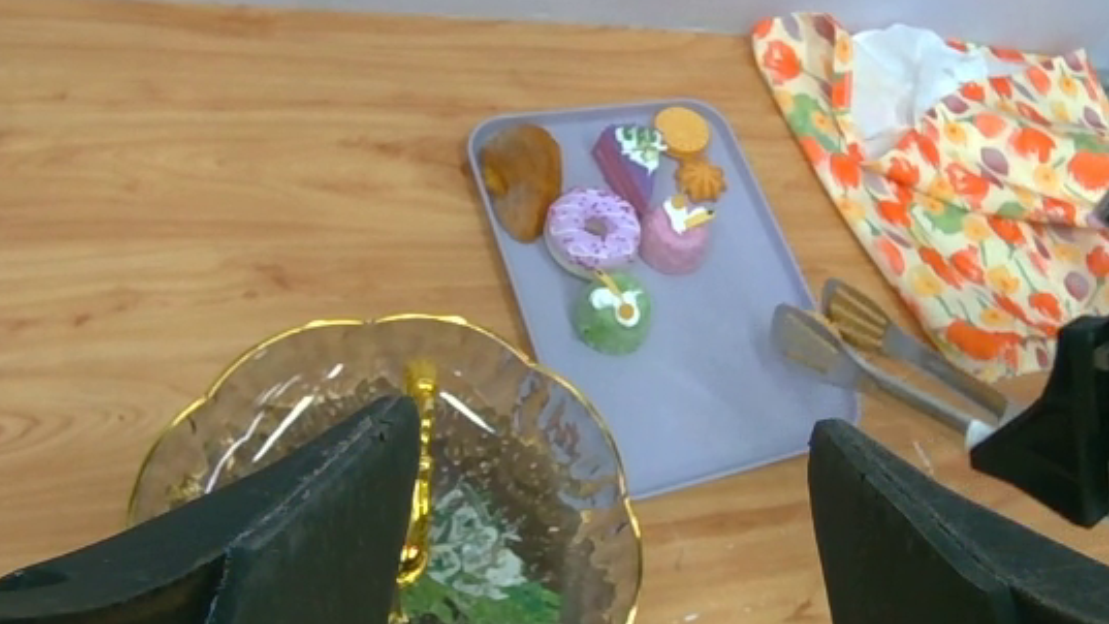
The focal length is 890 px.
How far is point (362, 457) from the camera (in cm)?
11.8
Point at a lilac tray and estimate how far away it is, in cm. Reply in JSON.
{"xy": [707, 403], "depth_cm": 61.5}
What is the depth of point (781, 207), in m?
0.722
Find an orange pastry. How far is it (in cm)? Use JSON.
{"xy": [701, 184], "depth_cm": 68.9}
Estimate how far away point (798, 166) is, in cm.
74.9
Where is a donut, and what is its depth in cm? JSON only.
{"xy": [591, 217], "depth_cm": 63.1}
